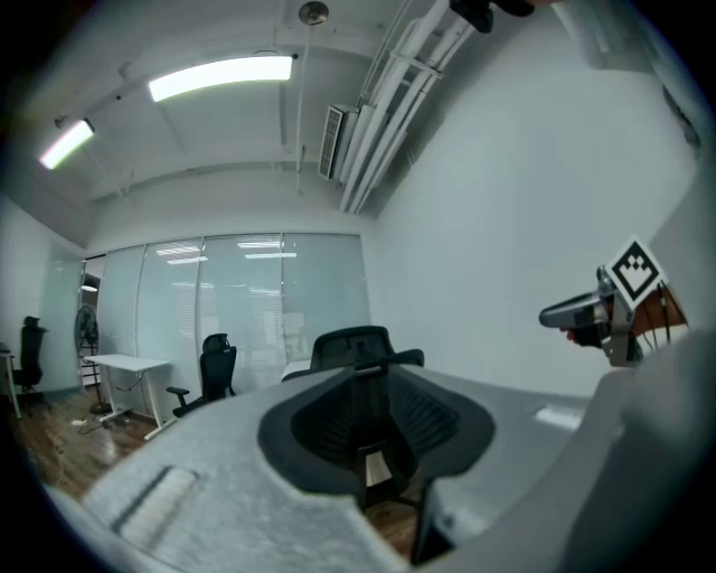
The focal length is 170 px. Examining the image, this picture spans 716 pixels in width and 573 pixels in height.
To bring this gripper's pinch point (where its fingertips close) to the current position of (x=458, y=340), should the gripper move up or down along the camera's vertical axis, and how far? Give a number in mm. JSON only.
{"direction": "down", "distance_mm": 359}

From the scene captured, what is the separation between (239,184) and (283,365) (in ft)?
8.11

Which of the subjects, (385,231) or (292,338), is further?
(385,231)

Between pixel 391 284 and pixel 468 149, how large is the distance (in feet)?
5.18

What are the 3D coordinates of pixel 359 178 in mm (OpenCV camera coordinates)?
(-58, -1267, 1792)

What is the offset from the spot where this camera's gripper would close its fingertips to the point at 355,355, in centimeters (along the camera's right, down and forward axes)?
(-3.8, 17.1, 41.1)

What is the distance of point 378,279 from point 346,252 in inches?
21.74

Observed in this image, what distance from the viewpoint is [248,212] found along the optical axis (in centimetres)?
182.8

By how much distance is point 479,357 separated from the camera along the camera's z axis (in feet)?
3.13

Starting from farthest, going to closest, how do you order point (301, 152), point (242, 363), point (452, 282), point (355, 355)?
point (301, 152)
point (242, 363)
point (452, 282)
point (355, 355)

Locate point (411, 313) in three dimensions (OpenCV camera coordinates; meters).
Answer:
(0.486, 0.292, 1.714)

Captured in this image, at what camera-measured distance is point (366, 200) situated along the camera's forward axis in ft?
7.98

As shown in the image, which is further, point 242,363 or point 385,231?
point 385,231

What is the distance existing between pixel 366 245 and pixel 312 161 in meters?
1.38

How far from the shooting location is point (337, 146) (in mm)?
1402

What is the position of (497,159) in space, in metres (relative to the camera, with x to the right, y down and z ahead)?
(0.791, -0.756, 0.707)

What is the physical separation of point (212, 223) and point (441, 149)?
264.3 centimetres

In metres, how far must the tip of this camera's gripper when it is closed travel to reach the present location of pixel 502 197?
1.16

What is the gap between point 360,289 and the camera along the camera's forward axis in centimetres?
212.7

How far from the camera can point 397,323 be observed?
6.451 feet

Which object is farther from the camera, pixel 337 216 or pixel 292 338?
pixel 337 216

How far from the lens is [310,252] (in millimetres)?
2011

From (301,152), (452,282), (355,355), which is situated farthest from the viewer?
(301,152)

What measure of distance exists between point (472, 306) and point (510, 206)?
66.2 centimetres

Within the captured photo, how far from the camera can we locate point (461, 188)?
100.8 centimetres

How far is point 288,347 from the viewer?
1.71m

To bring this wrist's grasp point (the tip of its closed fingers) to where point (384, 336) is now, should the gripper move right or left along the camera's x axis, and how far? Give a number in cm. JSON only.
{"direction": "right", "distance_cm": 6.7}
